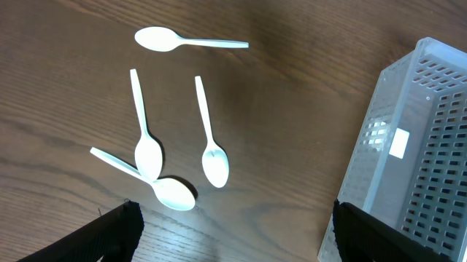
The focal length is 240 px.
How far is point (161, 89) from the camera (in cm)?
35.5
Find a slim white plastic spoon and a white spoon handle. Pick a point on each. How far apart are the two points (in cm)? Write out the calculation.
Slim white plastic spoon: pixel (174, 195), depth: about 33.7 cm
White spoon handle: pixel (133, 76), depth: about 35.3 cm
Offset across the image: about 18.6 cm
Depth offset = 35.3 - 33.7 = 1.6 cm
Distance = sqrt(offset across the image^2 + depth offset^2) = sqrt(18.6^2 + 1.6^2) = 18.7 cm
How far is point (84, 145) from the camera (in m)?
0.338
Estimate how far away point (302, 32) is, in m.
0.385
